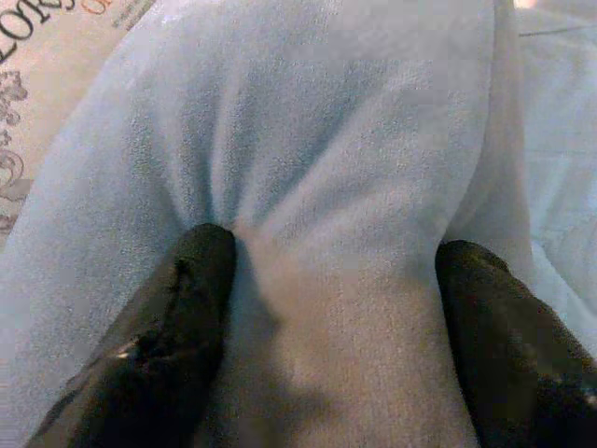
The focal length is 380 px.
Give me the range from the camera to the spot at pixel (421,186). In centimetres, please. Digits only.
8.6
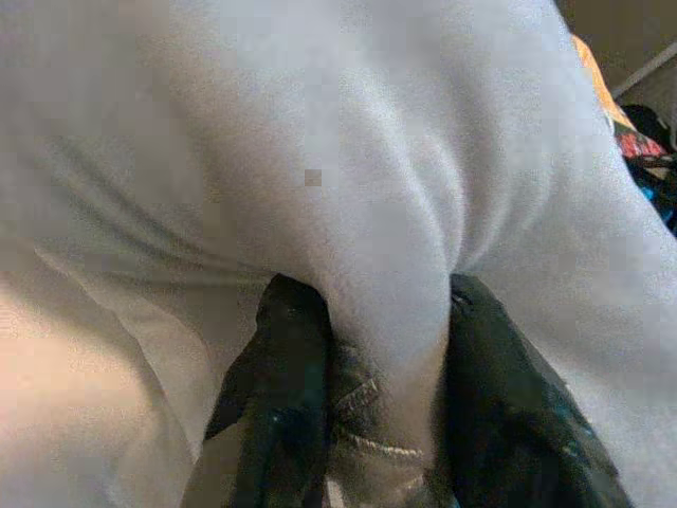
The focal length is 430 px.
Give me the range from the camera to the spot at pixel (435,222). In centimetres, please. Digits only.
7.2
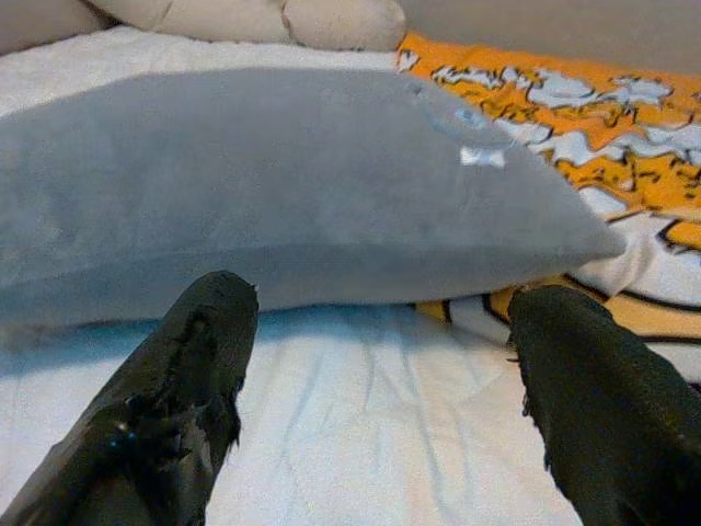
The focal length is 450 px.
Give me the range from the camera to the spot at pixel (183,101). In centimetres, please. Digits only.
27.0
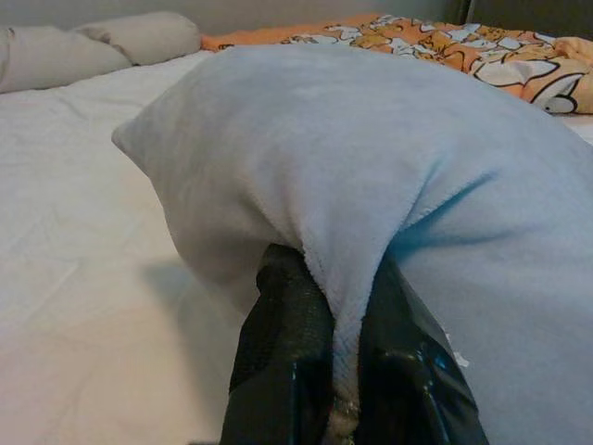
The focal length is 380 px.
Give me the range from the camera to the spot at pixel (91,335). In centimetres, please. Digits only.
33.6
